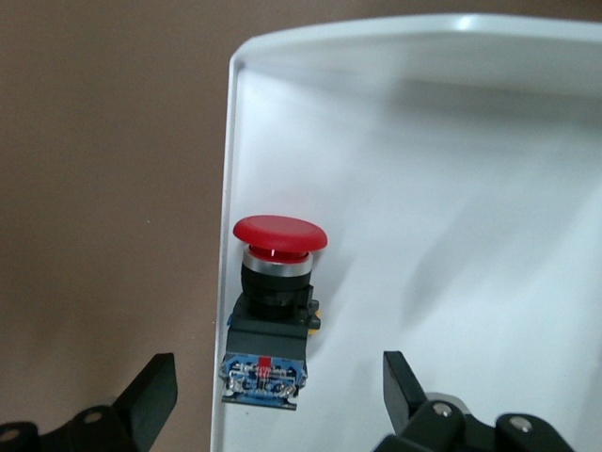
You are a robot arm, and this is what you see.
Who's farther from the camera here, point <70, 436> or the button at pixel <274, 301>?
the button at pixel <274, 301>
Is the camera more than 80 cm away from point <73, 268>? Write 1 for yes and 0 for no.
0
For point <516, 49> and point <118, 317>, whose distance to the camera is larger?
point <118, 317>
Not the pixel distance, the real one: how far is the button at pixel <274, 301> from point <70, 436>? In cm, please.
15.0 cm
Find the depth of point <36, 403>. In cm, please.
35.7 cm
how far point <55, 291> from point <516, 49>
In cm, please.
39.5 cm
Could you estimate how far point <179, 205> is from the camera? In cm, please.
32.1 cm
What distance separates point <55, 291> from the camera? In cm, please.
33.6 cm
